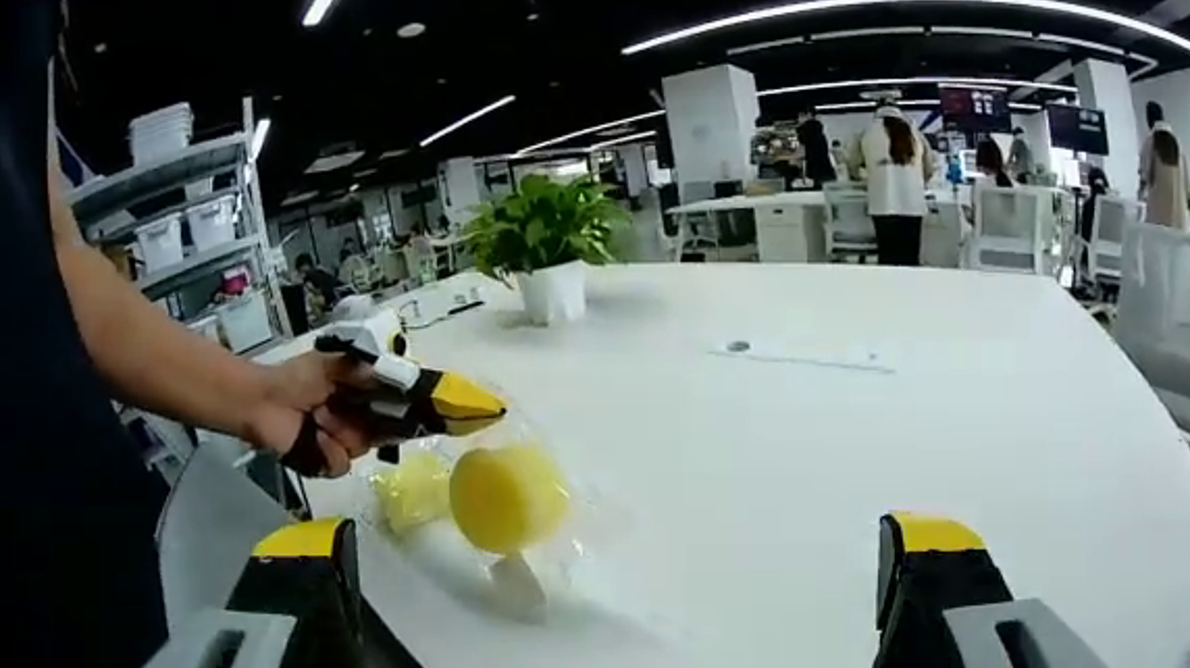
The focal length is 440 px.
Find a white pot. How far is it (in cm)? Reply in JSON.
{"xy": [554, 292], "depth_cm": 92.6}
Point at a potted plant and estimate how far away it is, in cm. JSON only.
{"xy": [548, 229], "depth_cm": 87.3}
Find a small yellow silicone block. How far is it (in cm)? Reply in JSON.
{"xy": [506, 494], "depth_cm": 24.3}
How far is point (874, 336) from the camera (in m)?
0.610
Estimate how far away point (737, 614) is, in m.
0.245
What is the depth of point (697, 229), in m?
4.219
